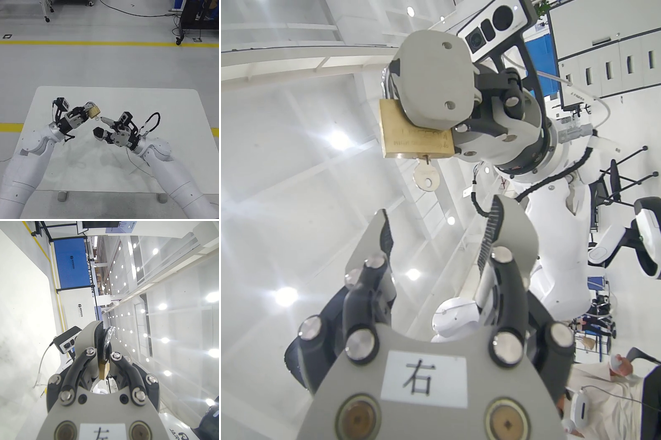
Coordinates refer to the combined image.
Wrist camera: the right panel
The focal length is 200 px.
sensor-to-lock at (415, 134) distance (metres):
0.1
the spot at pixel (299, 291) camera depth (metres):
2.8
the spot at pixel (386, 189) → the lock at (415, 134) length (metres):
4.0
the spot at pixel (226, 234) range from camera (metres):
2.0
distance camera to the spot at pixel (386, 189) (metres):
3.9
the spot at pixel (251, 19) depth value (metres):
2.0
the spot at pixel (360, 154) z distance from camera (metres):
3.5
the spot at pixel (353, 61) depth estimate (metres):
2.9
